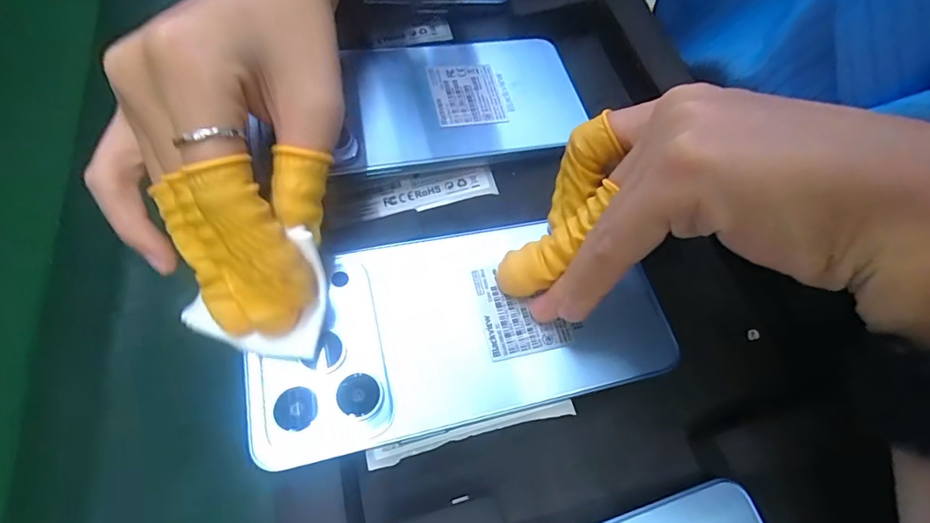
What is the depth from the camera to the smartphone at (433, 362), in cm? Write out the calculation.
Edge pixels: (245, 378), (648, 279)
Actual size across the line of sight ≈ 16.2 cm
Size in the image = √((648 − 245)² + (378 − 279)²) = 415 px
Focal length ≈ 470 px
Distance from the camera = focal length × actual size ÷ size in the image = 470 × 16.2 ÷ 415 = 18.3 cm
